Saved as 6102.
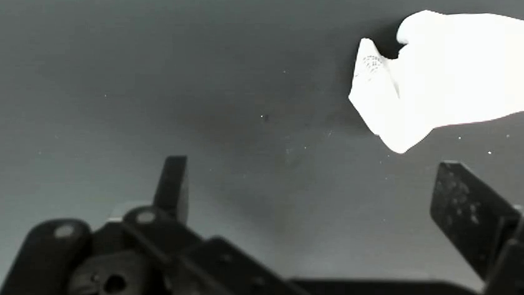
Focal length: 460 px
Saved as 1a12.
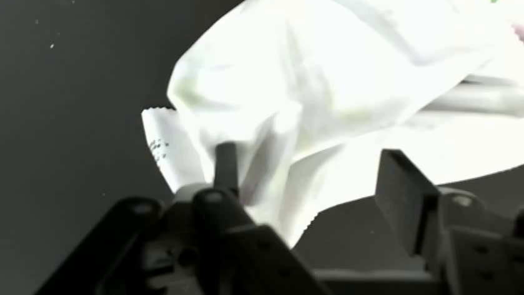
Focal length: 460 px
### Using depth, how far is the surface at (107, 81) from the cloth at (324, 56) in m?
0.112 meters

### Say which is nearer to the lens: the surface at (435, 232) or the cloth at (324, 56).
the surface at (435, 232)

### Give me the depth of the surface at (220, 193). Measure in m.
0.126 meters

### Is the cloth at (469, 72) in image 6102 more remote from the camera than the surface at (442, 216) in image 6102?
yes

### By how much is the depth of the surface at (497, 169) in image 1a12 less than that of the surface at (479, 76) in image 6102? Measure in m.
0.233 meters

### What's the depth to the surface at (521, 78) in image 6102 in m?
0.441 meters

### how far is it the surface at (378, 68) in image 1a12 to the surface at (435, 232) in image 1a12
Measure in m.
0.079 meters

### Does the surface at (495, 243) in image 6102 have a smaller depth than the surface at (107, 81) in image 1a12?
yes

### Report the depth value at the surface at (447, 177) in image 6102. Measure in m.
0.162 meters

